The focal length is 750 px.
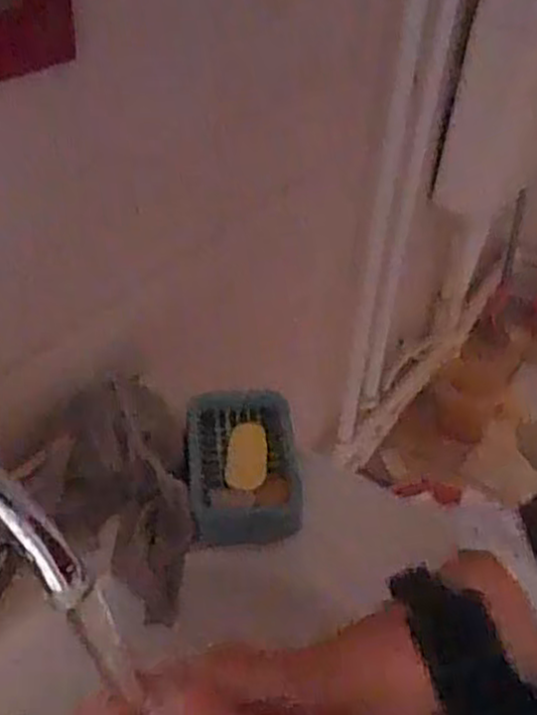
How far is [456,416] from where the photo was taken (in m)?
1.526

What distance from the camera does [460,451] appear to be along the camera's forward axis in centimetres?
149.4

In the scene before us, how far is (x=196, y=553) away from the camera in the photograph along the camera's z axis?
56.2 centimetres

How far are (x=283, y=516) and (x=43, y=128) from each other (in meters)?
0.324

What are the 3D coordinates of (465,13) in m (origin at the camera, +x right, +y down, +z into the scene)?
(0.276, -0.484, 1.024)

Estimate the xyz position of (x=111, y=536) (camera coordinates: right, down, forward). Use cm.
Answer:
(-11.6, 13.2, 56.0)

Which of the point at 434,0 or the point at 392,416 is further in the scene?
the point at 392,416

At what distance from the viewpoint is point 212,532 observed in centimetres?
56.5

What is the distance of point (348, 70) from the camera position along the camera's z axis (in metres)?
0.864

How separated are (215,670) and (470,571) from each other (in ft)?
0.431

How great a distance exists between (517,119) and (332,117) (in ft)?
1.789

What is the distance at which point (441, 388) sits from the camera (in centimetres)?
156.0

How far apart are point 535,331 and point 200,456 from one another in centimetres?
146.1

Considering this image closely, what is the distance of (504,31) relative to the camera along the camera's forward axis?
1.110 m

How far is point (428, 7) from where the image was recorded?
3.015ft

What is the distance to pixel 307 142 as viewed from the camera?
0.924m

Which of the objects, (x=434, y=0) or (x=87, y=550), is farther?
(x=434, y=0)

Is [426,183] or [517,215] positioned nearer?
[426,183]

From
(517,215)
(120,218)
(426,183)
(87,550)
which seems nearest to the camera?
(87,550)

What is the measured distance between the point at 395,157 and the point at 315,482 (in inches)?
27.48

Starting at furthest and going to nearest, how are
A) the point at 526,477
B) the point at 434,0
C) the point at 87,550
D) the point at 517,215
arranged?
the point at 517,215
the point at 526,477
the point at 434,0
the point at 87,550

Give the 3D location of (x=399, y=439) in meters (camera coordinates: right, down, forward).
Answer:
(0.257, 0.161, 1.477)

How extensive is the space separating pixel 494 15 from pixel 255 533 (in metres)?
0.875
